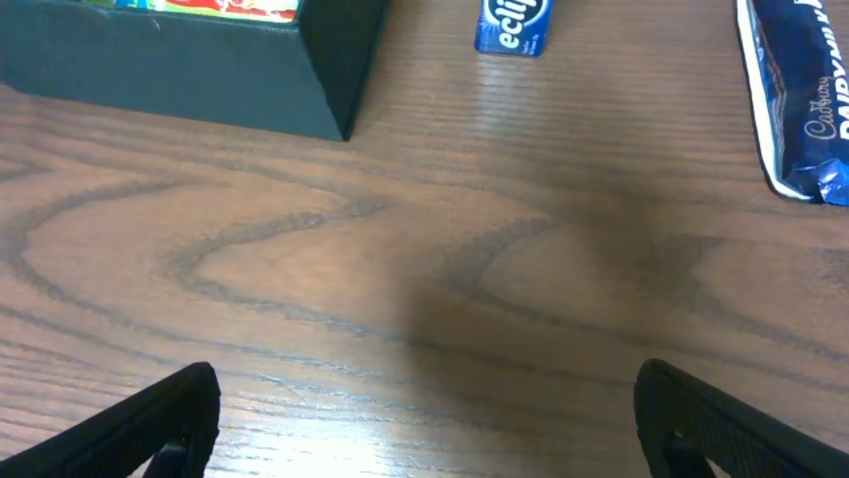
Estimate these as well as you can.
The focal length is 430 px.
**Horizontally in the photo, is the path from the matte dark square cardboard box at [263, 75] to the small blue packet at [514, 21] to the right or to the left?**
Right

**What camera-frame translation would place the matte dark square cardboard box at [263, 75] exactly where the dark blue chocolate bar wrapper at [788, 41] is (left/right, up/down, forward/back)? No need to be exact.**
25 cm to the right, 3 cm up, 3 cm forward

